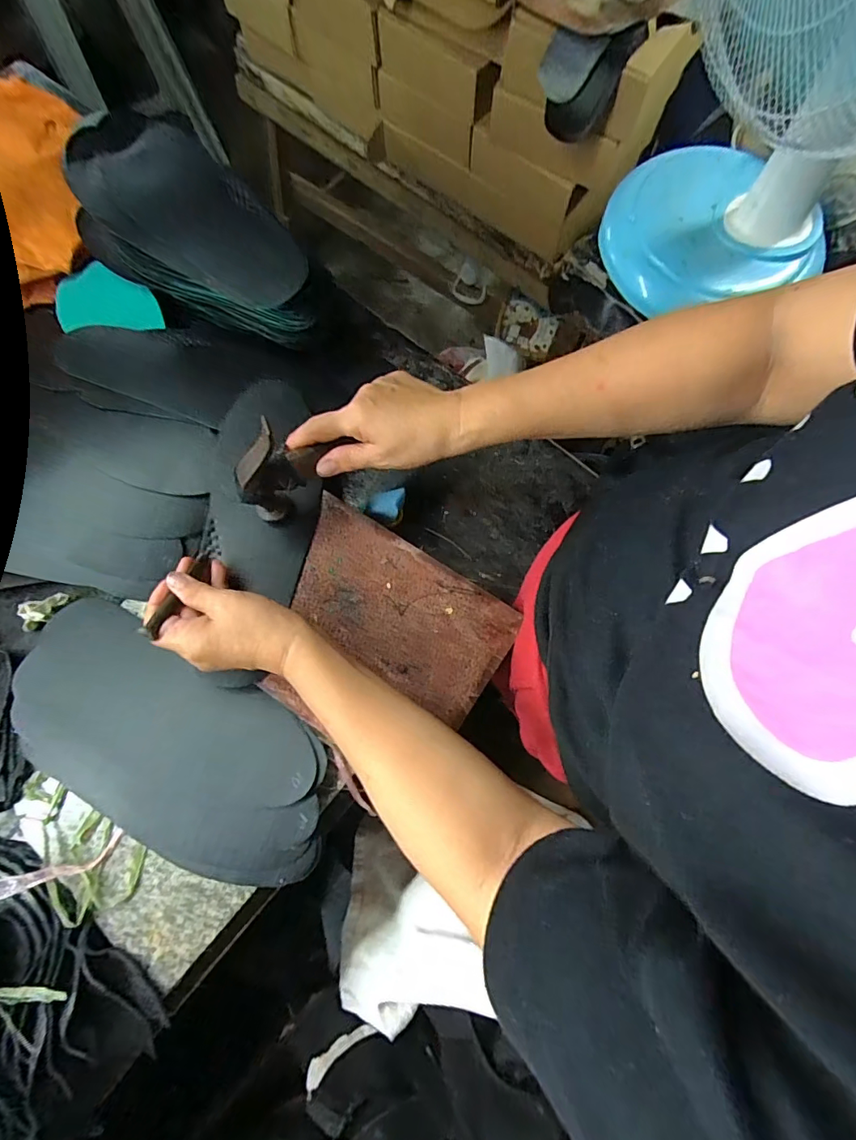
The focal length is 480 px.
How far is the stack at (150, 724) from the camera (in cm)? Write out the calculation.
Opposite edges: (17, 669), (316, 848)
Physical span ≈ 30.1 cm
Span in pixels = √((316 - 17)² + (848 - 669)²) = 348 px
Distance from the camera = focal length · physical span / span in pixels = 480 · 30.1 / 348 = 41.5 cm
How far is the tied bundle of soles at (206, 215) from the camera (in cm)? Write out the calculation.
Opposite edges: (84, 123), (288, 346)
Physical span ≈ 30.6 cm
Span in pixels = √((288 - 84)² + (346 - 123)²) = 302 px
Distance from the camera = focal length · physical span / span in pixels = 480 · 30.6 / 302 = 48.6 cm
